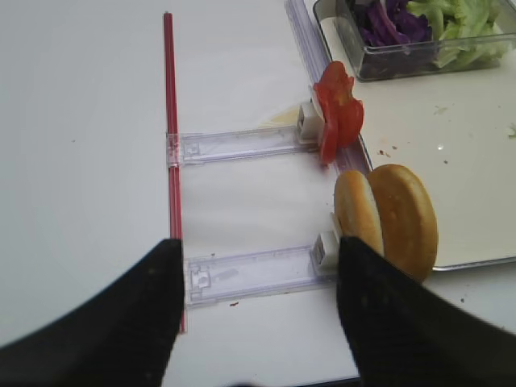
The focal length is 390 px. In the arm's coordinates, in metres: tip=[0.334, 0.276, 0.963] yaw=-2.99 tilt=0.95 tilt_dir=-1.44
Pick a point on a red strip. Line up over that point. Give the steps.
Red strip: at (174, 181)
Spot straight below the gripper: (249, 366)
Error right in the image ≈ -0.074 m
Error up in the image ≈ 0.161 m
Image right, in the arm's axes = (cos(yaw), sin(yaw)) = (cos(-2.99), sin(-2.99)) = (-0.989, -0.151)
Image up, in the arm's axes = (-sin(yaw), cos(yaw)) = (0.151, -0.989)
Move = error right * image right + error up * image up = -0.074 * (-0.989, -0.151) + 0.161 * (0.151, -0.989) = (0.097, -0.148) m
Target = tip + move = (0.334, 0.276) + (0.097, -0.148) = (0.431, 0.128) m
Distance to move = sqrt(0.097^2 + (-0.148)^2) = 0.177 m
Lined up before the move (within 0.02 m)? 0.177 >= 0.02, so no
